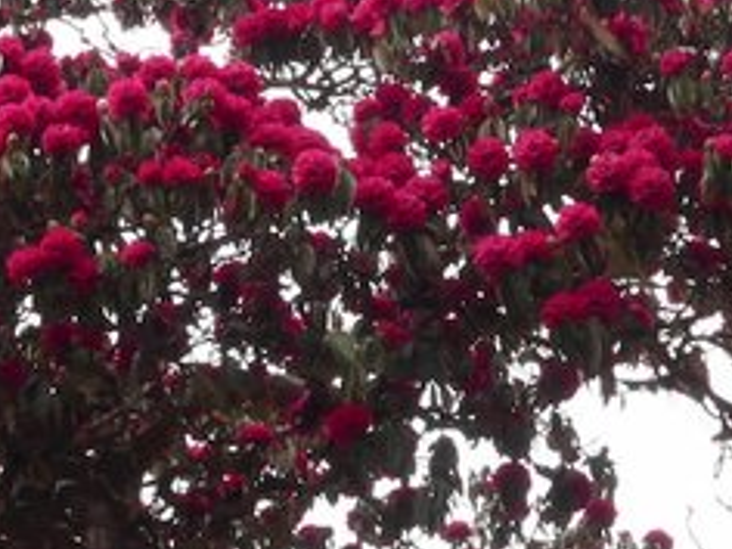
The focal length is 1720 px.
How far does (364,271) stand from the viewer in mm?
6237

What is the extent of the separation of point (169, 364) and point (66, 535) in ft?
2.73

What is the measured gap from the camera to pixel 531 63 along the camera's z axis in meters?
6.92

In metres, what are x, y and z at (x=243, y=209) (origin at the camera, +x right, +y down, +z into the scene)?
(-0.40, -0.21, 5.57)

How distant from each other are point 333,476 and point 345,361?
84cm

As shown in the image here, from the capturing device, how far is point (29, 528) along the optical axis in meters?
6.62

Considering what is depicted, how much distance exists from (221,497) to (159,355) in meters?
1.34

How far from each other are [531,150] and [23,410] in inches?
77.3

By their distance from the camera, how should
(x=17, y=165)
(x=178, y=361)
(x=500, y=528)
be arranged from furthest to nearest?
1. (x=500, y=528)
2. (x=178, y=361)
3. (x=17, y=165)

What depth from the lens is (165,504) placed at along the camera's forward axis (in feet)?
24.9

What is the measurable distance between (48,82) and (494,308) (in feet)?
5.76

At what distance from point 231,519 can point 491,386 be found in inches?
62.8

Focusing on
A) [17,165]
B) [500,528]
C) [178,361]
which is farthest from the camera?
[500,528]

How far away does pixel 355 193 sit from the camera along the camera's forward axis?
573cm

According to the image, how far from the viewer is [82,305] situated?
18.0ft

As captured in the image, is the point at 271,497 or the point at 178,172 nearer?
the point at 178,172

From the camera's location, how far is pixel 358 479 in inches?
241

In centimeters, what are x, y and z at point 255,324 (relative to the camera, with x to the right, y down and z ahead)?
(-41, 18, 633)

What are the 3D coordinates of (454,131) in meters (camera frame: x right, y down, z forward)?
(0.32, -0.52, 6.24)

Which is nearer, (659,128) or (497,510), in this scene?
(659,128)

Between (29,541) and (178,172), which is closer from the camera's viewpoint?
(178,172)

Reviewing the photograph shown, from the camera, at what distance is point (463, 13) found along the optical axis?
6.92 metres

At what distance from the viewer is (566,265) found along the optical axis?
5623mm
